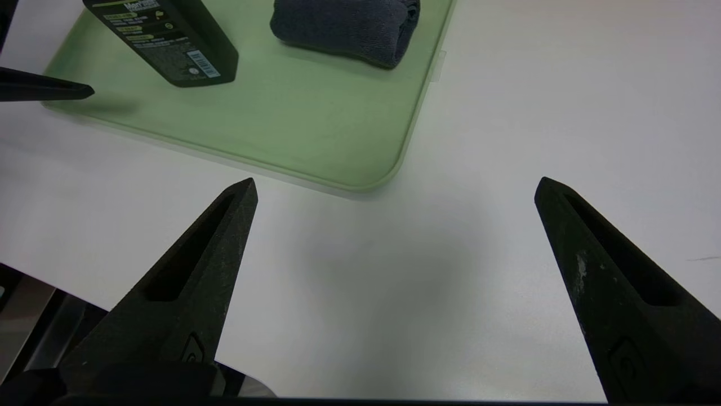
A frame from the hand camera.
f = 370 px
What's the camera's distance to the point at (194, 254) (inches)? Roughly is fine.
4
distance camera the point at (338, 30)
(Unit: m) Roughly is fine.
0.28
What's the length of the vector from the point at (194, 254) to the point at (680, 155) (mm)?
298
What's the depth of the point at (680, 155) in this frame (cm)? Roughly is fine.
24
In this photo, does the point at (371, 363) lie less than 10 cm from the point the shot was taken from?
No
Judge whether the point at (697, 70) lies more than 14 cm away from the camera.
Yes
